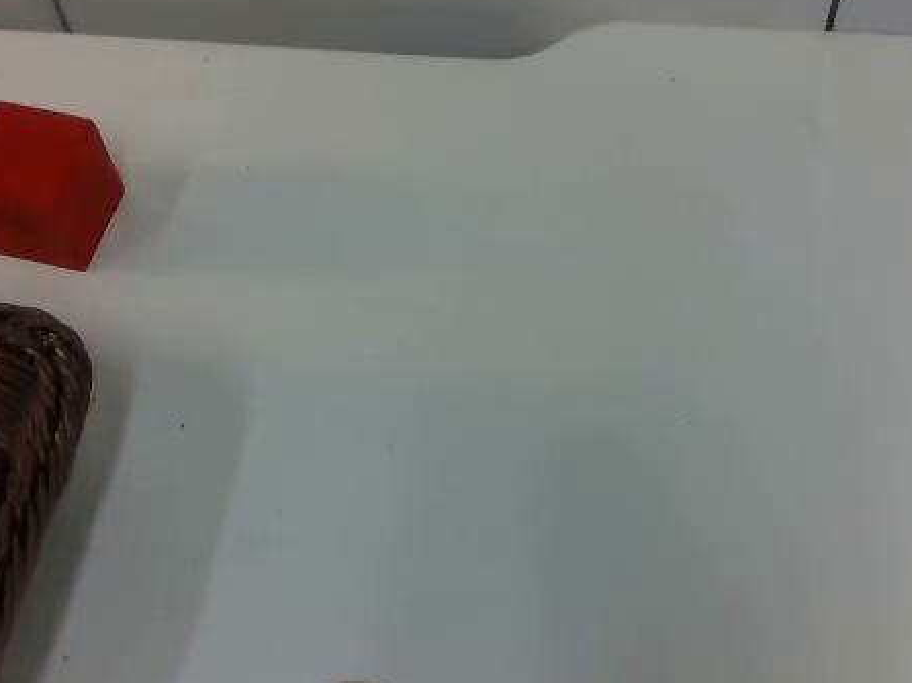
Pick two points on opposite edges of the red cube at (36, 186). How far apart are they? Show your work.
True size ≈ 6.5 cm
Endpoints: (22, 256), (52, 112)
Size in the image = √((52 - 22)² + (256 - 112)²) = 147 px
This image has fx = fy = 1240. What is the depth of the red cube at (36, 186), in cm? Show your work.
Distance from the camera = focal length × true size / size in the image = 1240 × 6.5 / 147 = 54.8 cm
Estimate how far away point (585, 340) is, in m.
0.536
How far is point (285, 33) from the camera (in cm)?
66.0
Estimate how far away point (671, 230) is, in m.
0.561
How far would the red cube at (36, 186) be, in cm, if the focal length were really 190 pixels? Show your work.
Distance from the camera = focal length × true size / size in the image = 190 × 6.5 / 147 = 8.4 cm
